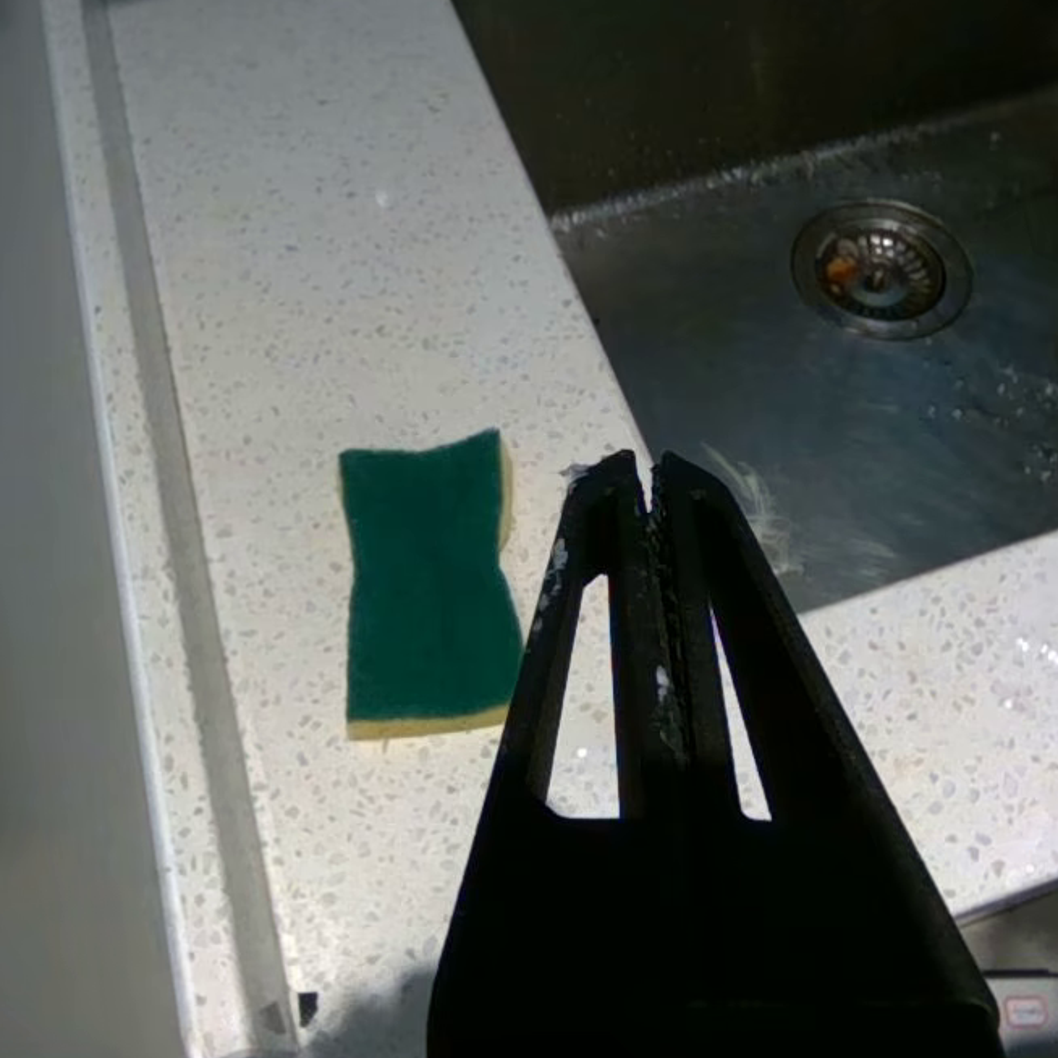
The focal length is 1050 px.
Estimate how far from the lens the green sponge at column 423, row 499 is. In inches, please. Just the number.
14.0
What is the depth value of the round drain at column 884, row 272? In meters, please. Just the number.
0.704
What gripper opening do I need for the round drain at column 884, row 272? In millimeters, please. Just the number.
119
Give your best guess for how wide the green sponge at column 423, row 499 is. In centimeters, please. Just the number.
5.0
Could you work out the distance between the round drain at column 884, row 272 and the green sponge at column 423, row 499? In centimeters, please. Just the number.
46.8
